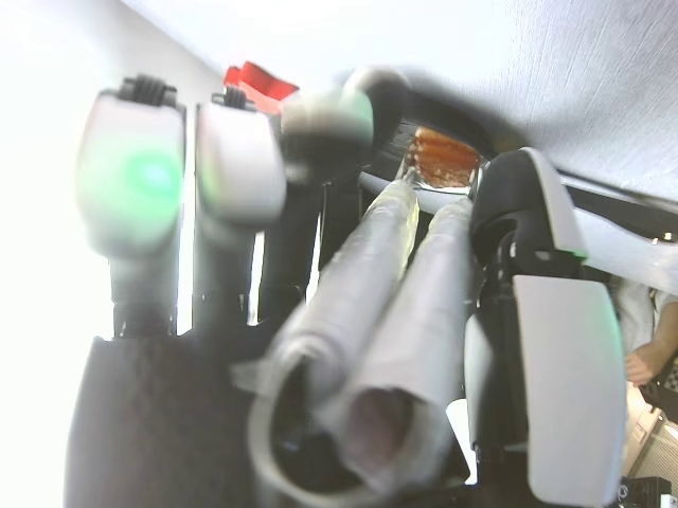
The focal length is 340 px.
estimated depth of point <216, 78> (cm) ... 30.2
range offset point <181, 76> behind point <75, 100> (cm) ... 4.4
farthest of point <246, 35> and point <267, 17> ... point <246, 35>
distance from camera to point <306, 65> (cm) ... 21.6
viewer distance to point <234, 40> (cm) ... 22.4
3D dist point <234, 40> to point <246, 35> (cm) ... 2.1
